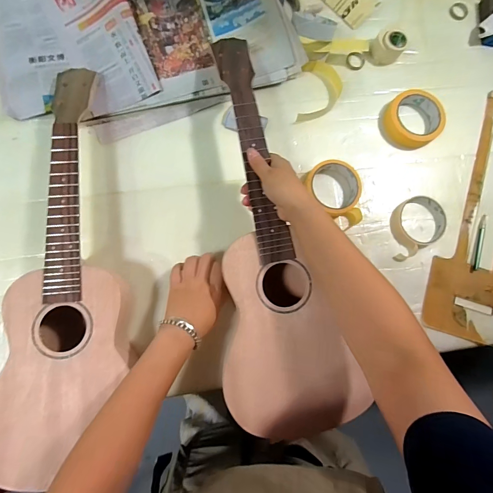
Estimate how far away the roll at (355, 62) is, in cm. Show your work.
Opposite edges: (345, 61), (365, 61)
True size ≈ 3.6 cm
Size in the image = 365 - 345 = 20 px
Focal length ≈ 310 px
Depth = focal length * true size / size in the image = 310 * 3.6 / 20 = 55.8 cm
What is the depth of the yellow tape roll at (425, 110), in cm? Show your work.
Opposite edges: (378, 120), (446, 120)
True size ≈ 11.8 cm
Size in the image = 446 - 378 = 68 px
Depth = focal length * true size / size in the image = 310 * 11.8 / 68 = 53.8 cm
